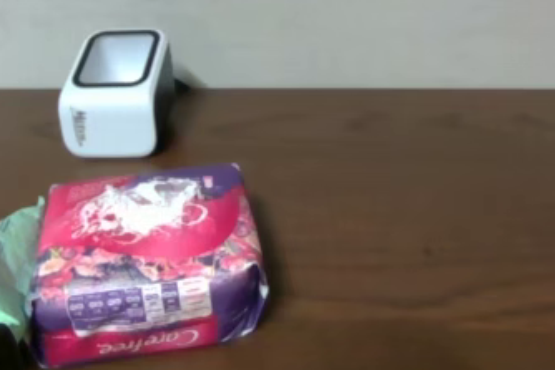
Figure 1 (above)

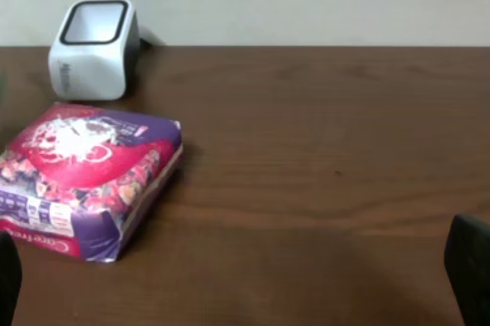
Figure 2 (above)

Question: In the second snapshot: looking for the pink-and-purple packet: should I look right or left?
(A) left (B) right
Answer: A

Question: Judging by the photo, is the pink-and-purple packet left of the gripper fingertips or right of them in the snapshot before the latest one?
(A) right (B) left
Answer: B

